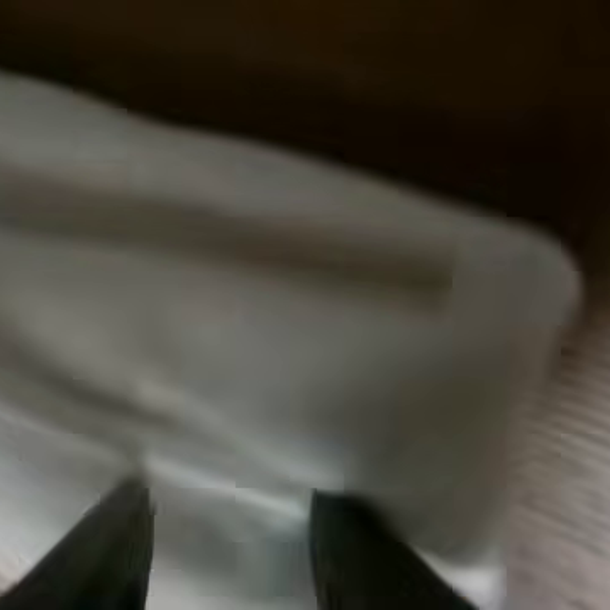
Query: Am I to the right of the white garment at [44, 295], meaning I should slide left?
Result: Yes
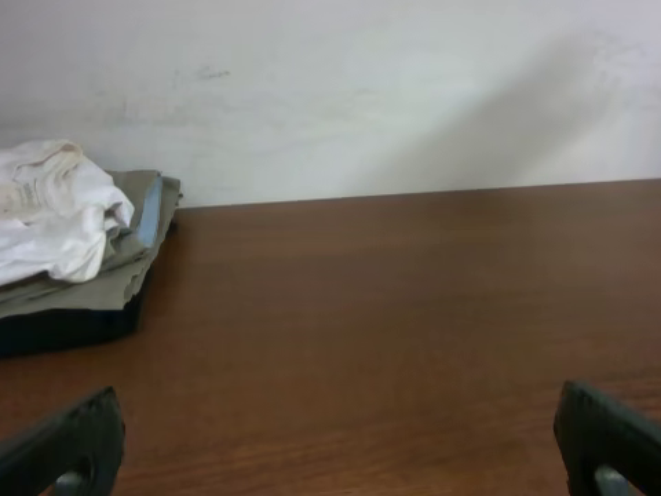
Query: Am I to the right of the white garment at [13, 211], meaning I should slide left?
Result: Yes
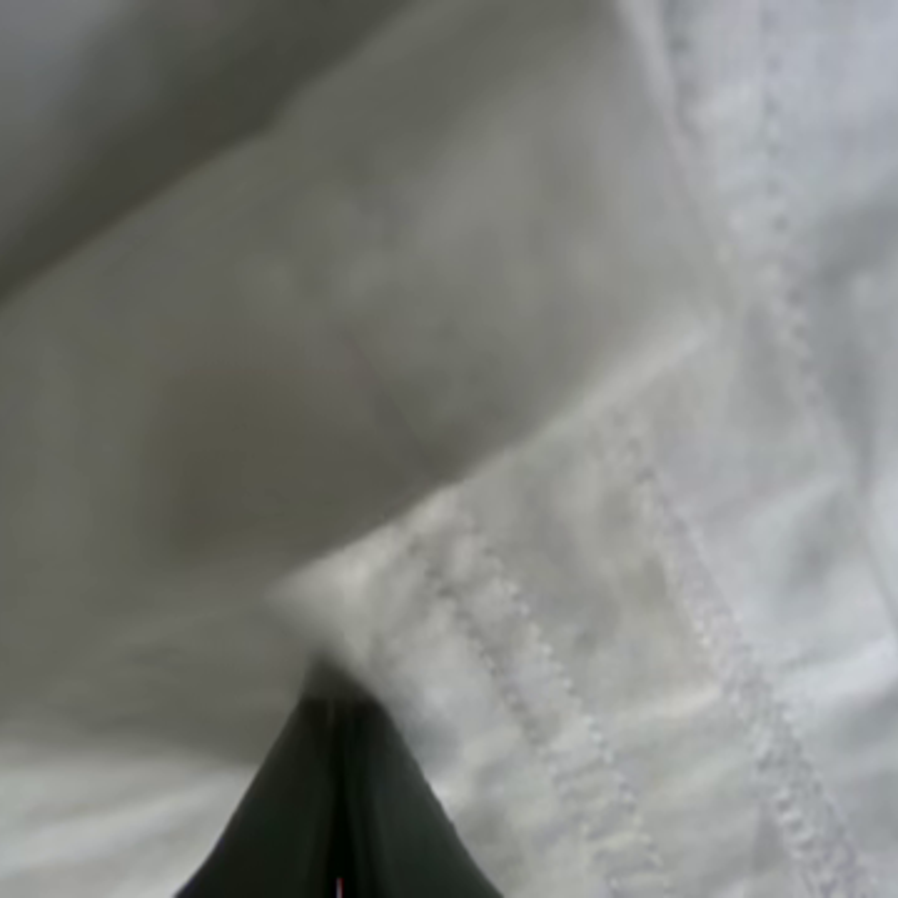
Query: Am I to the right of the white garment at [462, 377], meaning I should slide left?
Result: No
